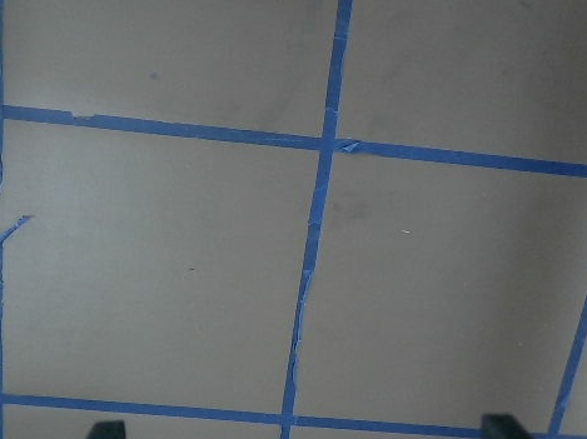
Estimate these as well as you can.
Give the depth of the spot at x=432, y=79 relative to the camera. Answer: The spot at x=432, y=79 sits about 17.1 inches away.
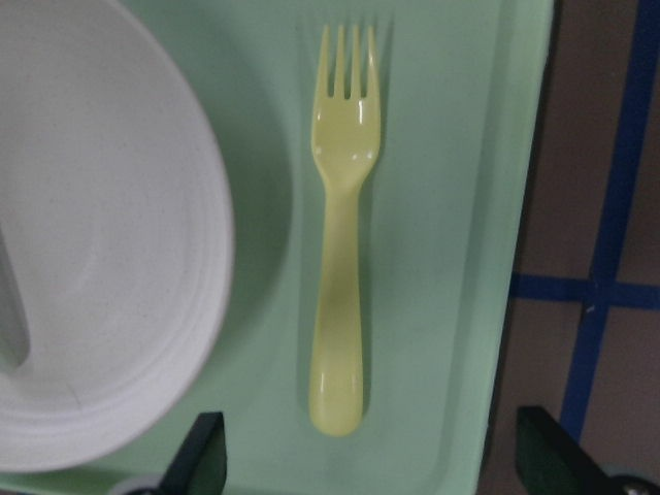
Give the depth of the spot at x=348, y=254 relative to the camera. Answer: The spot at x=348, y=254 sits about 7.4 inches away.
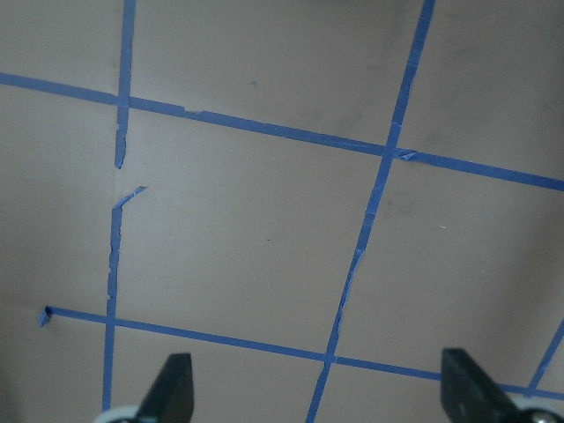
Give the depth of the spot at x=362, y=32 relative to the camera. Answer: The spot at x=362, y=32 sits about 13.5 inches away.
